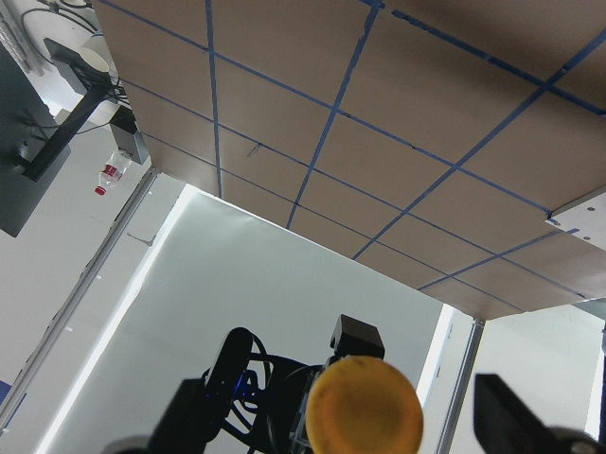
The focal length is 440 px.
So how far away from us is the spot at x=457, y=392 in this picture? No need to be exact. Approximately 58 inches
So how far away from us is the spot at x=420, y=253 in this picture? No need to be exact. Approximately 47 inches
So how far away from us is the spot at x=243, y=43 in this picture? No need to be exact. Approximately 28 inches
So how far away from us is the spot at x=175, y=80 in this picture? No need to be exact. Approximately 36 inches
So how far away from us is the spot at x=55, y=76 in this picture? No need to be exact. Approximately 50 inches
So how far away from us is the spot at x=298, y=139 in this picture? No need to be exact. Approximately 36 inches
